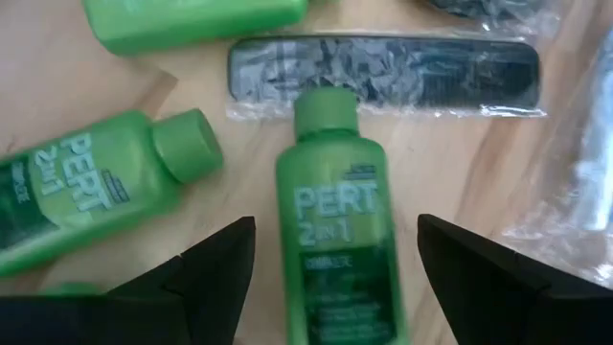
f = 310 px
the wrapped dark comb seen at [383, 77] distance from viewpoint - 13.1 centimeters
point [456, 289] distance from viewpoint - 8.2 centimeters
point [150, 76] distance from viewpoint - 13.1 centimeters
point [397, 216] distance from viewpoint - 12.6 centimeters
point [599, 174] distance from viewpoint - 12.5 centimeters
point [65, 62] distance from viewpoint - 13.5 centimeters
